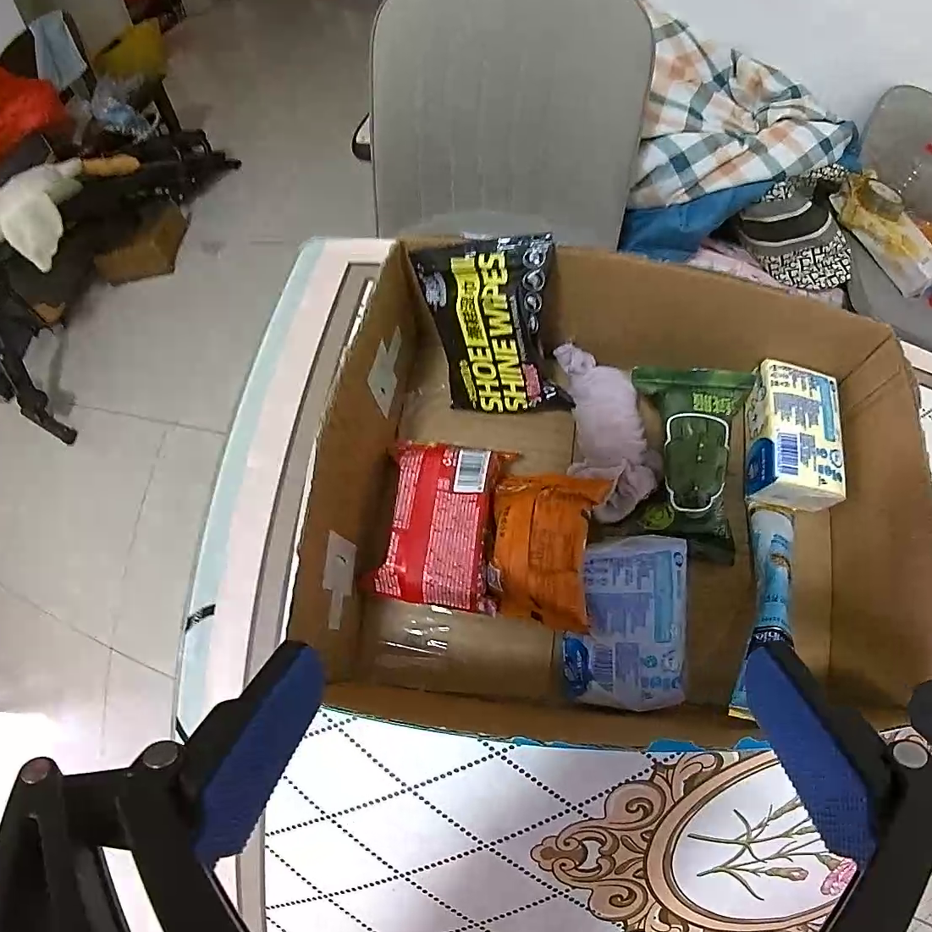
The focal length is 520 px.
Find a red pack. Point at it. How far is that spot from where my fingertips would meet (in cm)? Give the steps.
Where the fingertips would meet: at (531, 627), depth ≈ 13.1 cm
Red pack: at (435, 526), depth ≈ 28.3 cm
Forward = object depth - fingertip depth = 28.3 - 13.1 = 15.2 cm
Right of the fingertips ≈ -5.3 cm
Down from the fingertips ≈ -1.5 cm
Distance = √(forward² + right² + down²) = √(15.2² + (-5.3)² + (-1.5)²) = 16.2 cm
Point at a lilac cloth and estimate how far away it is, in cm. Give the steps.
Position in the image: (613, 425)
Opposite edges: (600, 365), (620, 519)
Apparent size = √((620 - 600)² + (519 - 365)²) = 155 px
Actual size ≈ 9.9 cm
Distance from the camera = focal length · actual size / apparent size = 520 · 9.9 / 155 = 33.2 cm
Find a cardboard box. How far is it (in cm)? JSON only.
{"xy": [879, 510], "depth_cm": 28.6}
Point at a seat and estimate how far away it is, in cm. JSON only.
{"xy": [918, 171], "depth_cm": 71.7}
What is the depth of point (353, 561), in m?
0.281
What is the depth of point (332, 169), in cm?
134.6
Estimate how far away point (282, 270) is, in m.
1.218
